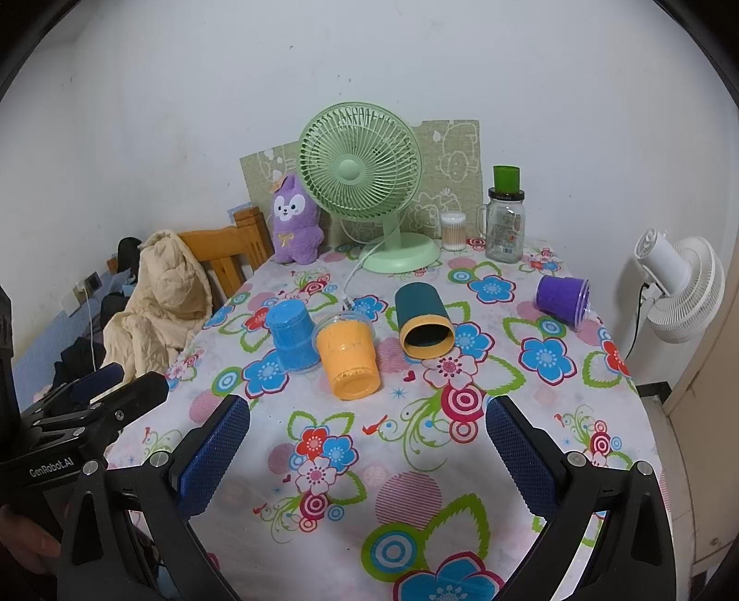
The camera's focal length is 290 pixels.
Prompt: Give the 3D distance separating the purple cup at [562, 299] and the blue cup at [291, 336].
1. 36.4 cm 2. 122.9 cm 3. 19.8 cm 4. 66.9 cm
Response: 1. 36.4 cm

Prompt: Give the 3D distance separating the orange cup at [350, 359] and the dark teal cup at [422, 321].
1. 16.8 cm 2. 9.4 cm
Response: 2. 9.4 cm

Prompt: What's the distance to the purple cup at [562, 299] from the camera position?
1. 18.1 cm 2. 32.4 cm 3. 5.7 cm 4. 10.1 cm
Response: 2. 32.4 cm

Prompt: What's the depth of the orange cup at [350, 359] in this frame?
1. 91.7 cm 2. 29.3 cm 3. 51.9 cm
Response: 2. 29.3 cm

Prompt: is the blue cup at [291, 336] thinner than 10 cm across
1. Yes 2. No
Response: 1. Yes

Prompt: The blue cup at [291, 336] is how far from the camera?
1. 33.7 cm 2. 10.7 cm 3. 59.8 cm 4. 18.9 cm
Response: 1. 33.7 cm

